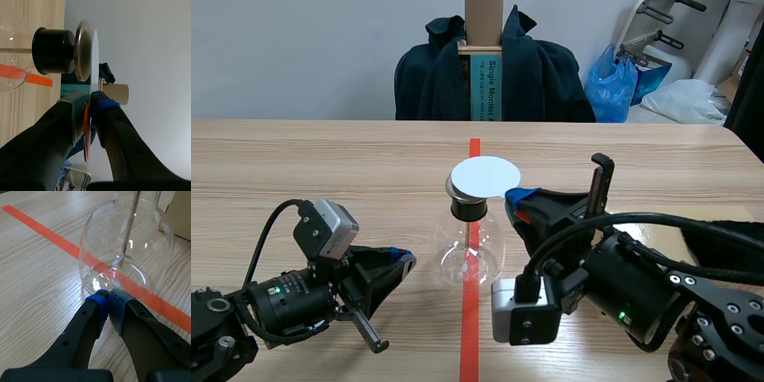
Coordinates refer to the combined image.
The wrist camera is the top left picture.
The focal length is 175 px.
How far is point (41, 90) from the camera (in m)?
0.395
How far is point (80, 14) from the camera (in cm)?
97.0
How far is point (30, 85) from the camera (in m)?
0.347
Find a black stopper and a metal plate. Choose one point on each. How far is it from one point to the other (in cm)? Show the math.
Black stopper: pixel (52, 51), depth ~ 13.1 cm
Metal plate: pixel (82, 45), depth ~ 12.8 cm
Difference in the image plane ~ 2.3 cm
Depth difference = 13.1 - 12.8 = 0.3 cm
Total distance = sqrt(difference in the image plane**2 + depth difference**2) = sqrt(2.3**2 + 0.3**2) = 2.3 cm
